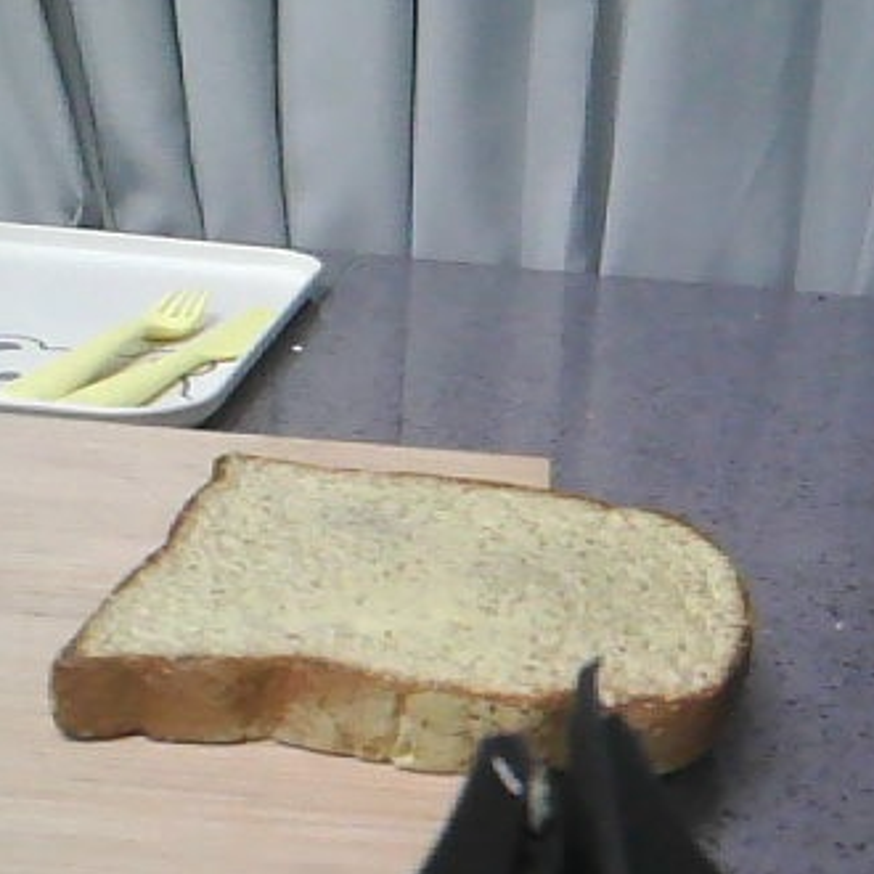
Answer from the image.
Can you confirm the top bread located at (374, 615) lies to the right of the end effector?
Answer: no
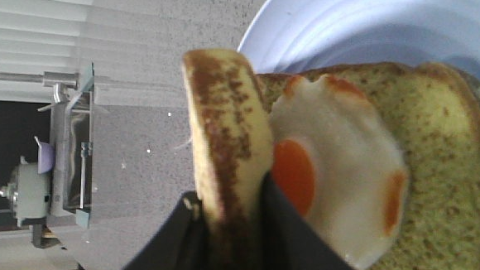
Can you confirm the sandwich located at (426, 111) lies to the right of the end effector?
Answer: yes
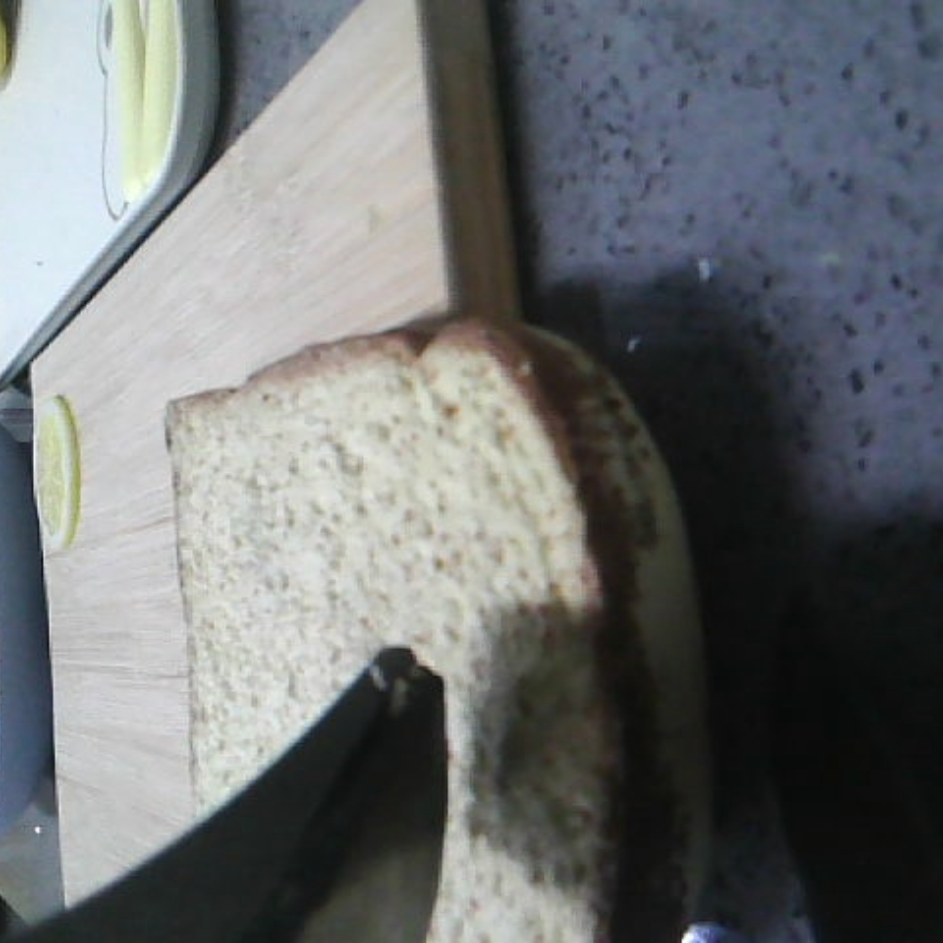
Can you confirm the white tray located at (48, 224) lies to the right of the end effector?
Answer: no
